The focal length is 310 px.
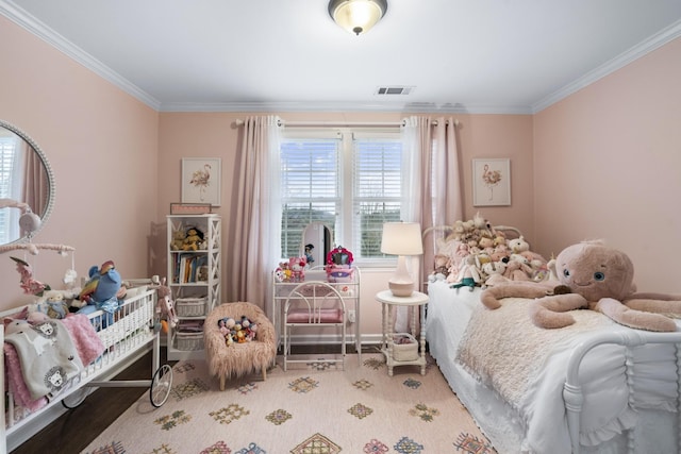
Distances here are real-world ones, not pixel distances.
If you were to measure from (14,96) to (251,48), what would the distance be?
1411mm

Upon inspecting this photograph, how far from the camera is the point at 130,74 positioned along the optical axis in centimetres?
256

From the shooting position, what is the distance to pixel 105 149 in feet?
8.25

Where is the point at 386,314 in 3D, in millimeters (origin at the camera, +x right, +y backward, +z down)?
(394, -2648, 743)

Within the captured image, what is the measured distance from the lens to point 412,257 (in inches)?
122

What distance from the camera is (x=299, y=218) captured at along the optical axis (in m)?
3.28

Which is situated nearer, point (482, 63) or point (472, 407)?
point (472, 407)

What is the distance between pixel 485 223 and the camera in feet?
9.55

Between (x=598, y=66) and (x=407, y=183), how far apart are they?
1733mm

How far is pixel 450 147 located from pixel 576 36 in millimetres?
1272

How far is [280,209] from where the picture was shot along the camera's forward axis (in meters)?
3.17

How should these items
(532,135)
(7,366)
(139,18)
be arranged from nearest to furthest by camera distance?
(7,366) → (139,18) → (532,135)

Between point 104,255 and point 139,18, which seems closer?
point 139,18

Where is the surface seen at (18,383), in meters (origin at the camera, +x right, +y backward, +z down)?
(-1.23, -1.18, 0.60)

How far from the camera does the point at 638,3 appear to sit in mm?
1724

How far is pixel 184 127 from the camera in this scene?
3.20 m

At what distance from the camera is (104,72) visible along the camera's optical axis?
2.45 metres

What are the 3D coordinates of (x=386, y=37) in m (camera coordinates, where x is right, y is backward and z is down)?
(0.30, -2.04, -1.24)

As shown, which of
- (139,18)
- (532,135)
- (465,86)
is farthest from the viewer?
(532,135)

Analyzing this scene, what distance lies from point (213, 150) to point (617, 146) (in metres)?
3.52

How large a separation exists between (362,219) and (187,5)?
2.24m

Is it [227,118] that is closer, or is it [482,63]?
[482,63]

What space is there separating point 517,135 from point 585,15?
62.1 inches
